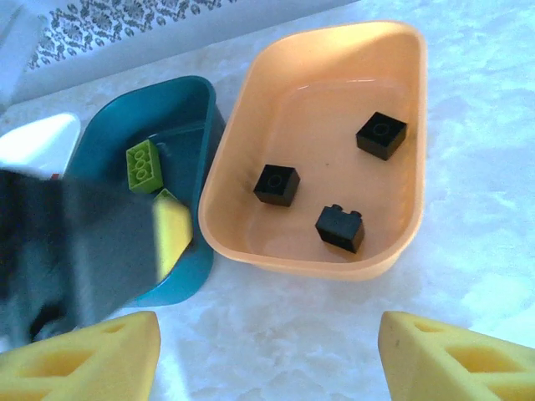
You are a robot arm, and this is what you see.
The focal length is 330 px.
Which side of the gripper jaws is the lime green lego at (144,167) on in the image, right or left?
Left

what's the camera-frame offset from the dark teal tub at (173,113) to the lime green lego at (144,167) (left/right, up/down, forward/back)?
Left: 3 cm, down: 7 cm, back: 2 cm

